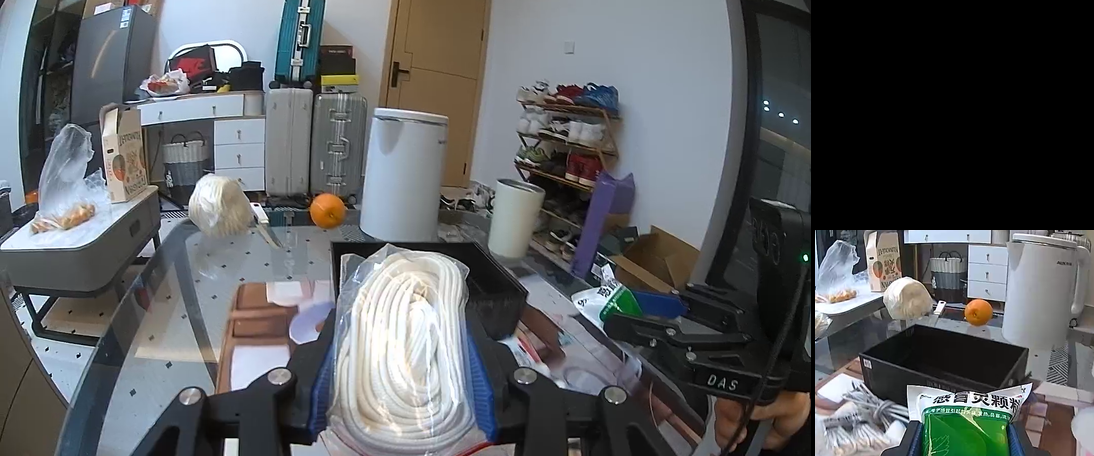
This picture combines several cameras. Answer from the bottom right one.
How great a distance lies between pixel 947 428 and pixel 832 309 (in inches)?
43.78

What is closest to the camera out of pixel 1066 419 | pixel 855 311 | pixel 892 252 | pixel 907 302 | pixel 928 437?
pixel 928 437

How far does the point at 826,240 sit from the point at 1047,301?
9.775ft

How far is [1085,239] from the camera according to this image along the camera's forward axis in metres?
1.581

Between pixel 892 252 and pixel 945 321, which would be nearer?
pixel 945 321

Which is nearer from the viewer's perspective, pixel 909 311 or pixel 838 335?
pixel 838 335

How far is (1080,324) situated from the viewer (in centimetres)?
188.8

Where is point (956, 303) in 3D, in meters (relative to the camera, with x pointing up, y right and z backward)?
(0.370, 0.014, -2.301)

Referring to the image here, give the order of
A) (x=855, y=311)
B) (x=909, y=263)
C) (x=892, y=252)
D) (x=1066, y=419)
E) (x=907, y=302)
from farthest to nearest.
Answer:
(x=909, y=263)
(x=892, y=252)
(x=855, y=311)
(x=907, y=302)
(x=1066, y=419)

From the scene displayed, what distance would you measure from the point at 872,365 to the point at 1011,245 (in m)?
0.338

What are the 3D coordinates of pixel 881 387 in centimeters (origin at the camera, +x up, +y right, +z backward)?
(-5.0, -8.4, -27.4)

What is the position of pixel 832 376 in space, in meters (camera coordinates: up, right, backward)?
(-0.051, -0.200, -0.370)

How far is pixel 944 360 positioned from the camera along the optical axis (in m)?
0.359

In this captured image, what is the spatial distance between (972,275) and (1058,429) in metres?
1.933

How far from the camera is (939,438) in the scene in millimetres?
106

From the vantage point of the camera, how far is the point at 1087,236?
191.0 centimetres

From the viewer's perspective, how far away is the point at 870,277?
1.280m

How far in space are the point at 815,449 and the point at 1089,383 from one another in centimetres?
40.2

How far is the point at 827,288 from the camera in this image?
1.191 metres

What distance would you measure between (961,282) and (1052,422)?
6.664ft

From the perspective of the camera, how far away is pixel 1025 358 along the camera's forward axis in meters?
0.293

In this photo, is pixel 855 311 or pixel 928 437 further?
pixel 855 311

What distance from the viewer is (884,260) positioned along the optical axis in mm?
1266
